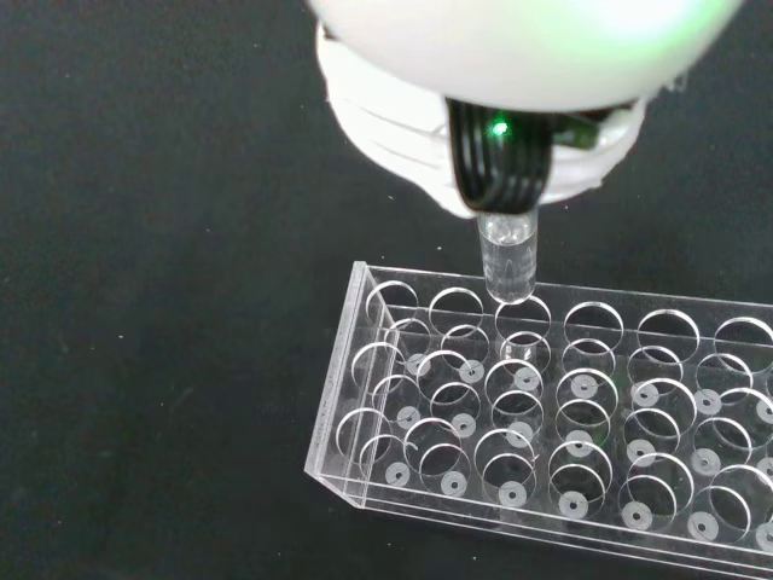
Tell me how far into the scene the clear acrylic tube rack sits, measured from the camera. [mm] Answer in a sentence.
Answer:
The camera sees the clear acrylic tube rack at a depth of 302 mm.
